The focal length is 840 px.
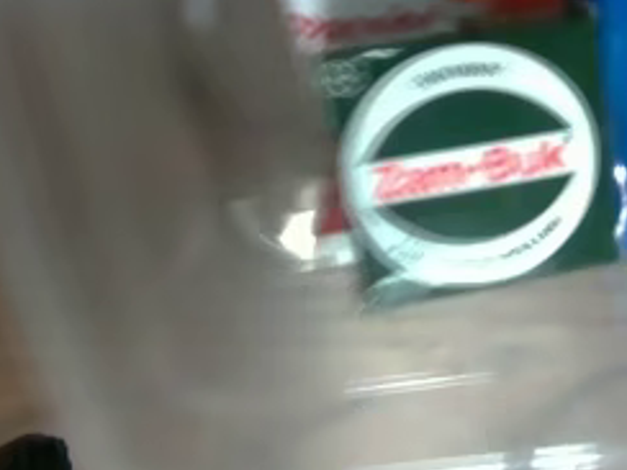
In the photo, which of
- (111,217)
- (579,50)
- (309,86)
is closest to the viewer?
(579,50)

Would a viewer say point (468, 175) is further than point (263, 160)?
No

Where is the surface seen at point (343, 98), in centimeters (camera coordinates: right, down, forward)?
(0.7, -3.0, 18.2)

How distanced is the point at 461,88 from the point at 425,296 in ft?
0.17

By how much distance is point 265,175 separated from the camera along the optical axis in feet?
0.87

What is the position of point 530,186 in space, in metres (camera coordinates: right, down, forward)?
(0.049, -0.011, 0.184)

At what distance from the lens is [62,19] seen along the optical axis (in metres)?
0.26

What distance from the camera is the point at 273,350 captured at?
28.8 cm

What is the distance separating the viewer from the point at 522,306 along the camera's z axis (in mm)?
268

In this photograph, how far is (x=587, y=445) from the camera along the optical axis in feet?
0.93

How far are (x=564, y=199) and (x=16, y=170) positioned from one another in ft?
0.58

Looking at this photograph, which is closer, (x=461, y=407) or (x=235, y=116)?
(x=235, y=116)

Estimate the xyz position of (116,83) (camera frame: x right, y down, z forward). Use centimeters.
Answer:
(-5.9, -4.6, 26.1)

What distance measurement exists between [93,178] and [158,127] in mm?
28

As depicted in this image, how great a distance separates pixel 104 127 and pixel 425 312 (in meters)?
0.12

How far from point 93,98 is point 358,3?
0.10m

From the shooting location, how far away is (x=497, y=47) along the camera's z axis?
0.17 m

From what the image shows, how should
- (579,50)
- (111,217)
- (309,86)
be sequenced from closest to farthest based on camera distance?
(579,50)
(309,86)
(111,217)

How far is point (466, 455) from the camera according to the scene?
0.961 feet

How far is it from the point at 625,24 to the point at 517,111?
0.05 metres

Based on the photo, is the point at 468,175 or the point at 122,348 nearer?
the point at 468,175

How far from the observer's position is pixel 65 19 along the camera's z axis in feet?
0.84

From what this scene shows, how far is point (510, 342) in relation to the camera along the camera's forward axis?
0.27 m
